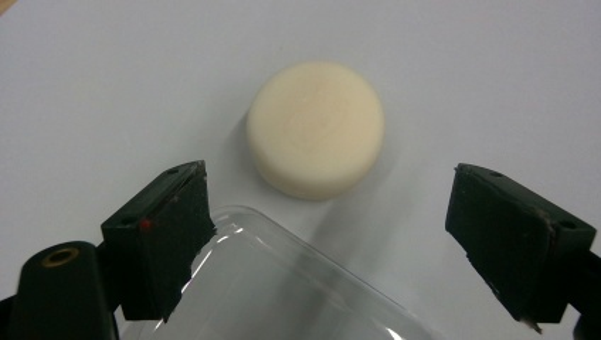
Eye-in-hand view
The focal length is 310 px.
Is it the point at (189, 182) or the point at (598, 177) that's farther from the camera? Answer: The point at (598, 177).
Is it the point at (145, 156) or the puck at (316, 128) that's farther from the camera? Answer: The point at (145, 156).
Is it the point at (377, 308) or the point at (513, 31) that's farther from the camera? Answer: The point at (513, 31).
Find the distance between the point at (145, 156) and the puck at (316, 128). Answer: About 10.5 centimeters.
please estimate depth for the point at (306, 193) Answer: About 14.3 centimeters.
